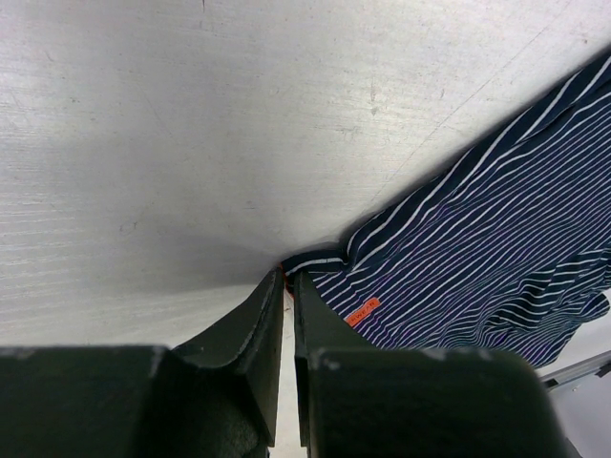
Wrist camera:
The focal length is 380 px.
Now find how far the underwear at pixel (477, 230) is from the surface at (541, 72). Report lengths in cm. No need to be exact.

about 7 cm

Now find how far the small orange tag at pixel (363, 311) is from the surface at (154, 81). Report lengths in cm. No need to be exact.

about 14 cm

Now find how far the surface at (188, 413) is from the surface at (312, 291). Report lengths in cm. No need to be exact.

about 7 cm

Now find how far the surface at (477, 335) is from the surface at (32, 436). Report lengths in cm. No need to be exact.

about 29 cm

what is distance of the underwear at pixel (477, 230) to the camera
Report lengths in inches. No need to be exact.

about 7 in

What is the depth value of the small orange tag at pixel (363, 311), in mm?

about 185 mm

